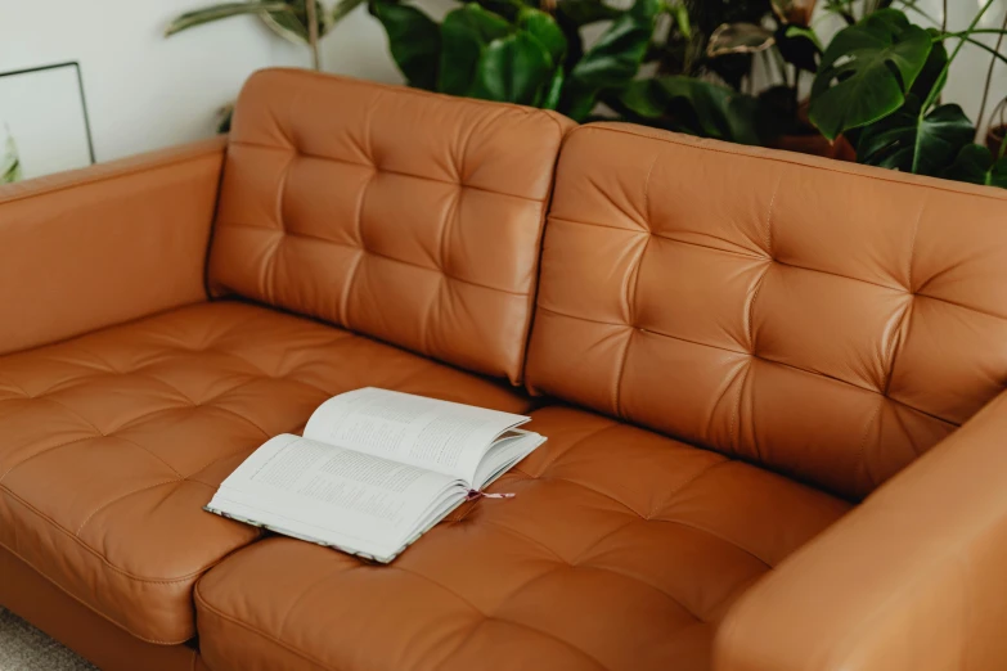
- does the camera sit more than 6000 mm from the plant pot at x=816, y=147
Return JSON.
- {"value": false}
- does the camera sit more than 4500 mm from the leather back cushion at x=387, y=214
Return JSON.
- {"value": false}
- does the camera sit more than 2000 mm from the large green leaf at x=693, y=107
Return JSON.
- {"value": true}
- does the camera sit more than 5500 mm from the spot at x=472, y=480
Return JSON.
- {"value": false}
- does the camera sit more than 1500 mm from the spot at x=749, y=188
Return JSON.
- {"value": true}
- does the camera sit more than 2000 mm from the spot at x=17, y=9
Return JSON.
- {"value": true}
